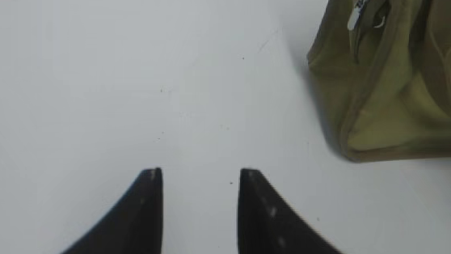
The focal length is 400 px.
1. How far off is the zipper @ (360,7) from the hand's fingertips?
308 mm.
